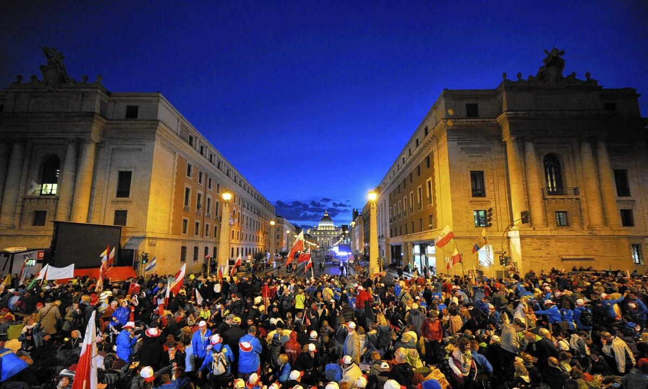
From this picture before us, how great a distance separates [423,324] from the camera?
9.23 metres

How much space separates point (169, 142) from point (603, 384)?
119 feet

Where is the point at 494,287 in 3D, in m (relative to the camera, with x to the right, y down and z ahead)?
(8.12, 4.44, 14.34)

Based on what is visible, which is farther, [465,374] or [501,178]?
[501,178]

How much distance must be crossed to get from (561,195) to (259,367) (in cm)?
3231

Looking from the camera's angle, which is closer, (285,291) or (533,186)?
(285,291)

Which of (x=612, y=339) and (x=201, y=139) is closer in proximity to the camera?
(x=612, y=339)

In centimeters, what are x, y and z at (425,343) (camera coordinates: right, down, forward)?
(310, 453, 916)

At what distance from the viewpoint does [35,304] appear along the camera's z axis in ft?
39.5

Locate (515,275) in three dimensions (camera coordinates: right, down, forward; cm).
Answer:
(1222, 517, 1914)

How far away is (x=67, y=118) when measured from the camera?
29250 mm

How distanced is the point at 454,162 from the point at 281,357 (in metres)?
27.1

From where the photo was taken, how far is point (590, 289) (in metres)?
13.5

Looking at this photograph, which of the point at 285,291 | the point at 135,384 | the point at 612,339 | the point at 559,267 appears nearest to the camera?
the point at 135,384

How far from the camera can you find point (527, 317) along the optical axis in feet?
30.8

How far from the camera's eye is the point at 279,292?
1549 cm

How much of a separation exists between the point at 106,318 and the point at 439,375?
37.7ft

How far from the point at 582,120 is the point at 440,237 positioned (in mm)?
22742

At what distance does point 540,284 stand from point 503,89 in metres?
21.0

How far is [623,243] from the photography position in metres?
26.6

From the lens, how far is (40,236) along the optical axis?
1103 inches

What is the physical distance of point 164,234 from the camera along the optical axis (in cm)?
3138

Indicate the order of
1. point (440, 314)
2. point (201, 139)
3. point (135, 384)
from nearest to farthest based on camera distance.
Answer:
point (135, 384)
point (440, 314)
point (201, 139)
